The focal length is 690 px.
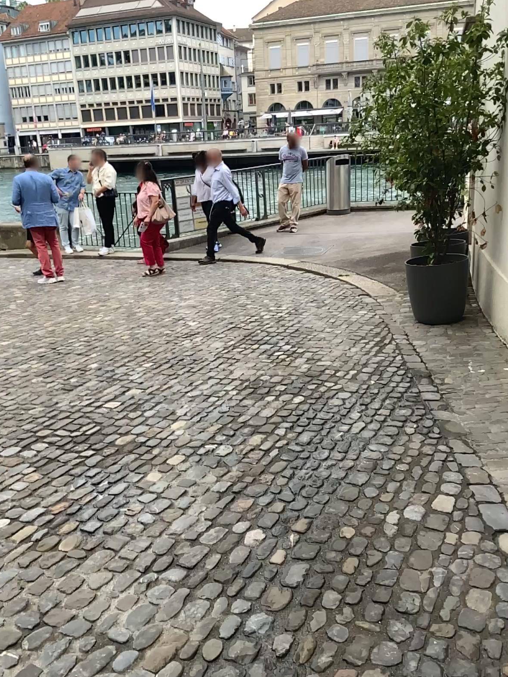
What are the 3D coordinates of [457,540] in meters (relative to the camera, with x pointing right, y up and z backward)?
(0.83, -0.82, -2.79)

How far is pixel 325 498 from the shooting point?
318 cm

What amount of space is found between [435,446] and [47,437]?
219cm

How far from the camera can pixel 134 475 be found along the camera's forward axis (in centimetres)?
345

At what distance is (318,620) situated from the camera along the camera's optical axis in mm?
2341

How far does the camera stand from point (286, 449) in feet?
12.1

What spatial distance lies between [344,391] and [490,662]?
2.47 m

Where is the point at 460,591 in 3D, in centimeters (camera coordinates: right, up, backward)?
(75, -91, -247)

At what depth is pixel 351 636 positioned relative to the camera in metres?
2.26

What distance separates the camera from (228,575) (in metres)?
2.61

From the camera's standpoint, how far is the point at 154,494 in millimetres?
3249

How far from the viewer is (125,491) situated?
3.29 meters

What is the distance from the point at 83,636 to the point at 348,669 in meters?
0.89

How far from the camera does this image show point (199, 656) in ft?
7.20

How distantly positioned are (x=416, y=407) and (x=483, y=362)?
1.01 m

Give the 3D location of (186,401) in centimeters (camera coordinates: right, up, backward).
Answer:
(-44, -41, -442)
